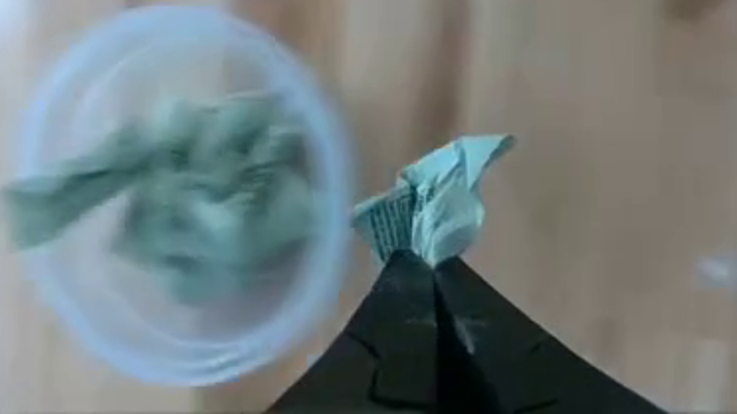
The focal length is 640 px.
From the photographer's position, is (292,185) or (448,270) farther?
(292,185)

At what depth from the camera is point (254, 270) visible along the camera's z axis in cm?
22.5

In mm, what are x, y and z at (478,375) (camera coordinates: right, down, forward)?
(12, 18, 70)

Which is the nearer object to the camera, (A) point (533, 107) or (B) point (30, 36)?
(A) point (533, 107)

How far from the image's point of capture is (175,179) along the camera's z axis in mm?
213

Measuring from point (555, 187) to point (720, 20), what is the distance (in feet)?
0.223

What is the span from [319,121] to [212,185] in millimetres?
42

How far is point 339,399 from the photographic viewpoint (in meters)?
0.061

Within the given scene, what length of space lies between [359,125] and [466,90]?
38 millimetres

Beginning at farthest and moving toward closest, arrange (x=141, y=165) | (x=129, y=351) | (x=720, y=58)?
(x=129, y=351), (x=141, y=165), (x=720, y=58)

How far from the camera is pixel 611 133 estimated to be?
0.639 ft

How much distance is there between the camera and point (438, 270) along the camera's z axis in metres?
0.098

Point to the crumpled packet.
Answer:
(419, 236)

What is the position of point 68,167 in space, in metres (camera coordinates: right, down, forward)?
(-0.095, -0.013, 0.203)

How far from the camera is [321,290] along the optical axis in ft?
0.738

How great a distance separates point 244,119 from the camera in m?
0.216

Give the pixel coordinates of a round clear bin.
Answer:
(183, 193)

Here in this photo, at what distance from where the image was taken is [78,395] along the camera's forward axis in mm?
257

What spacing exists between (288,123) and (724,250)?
142mm
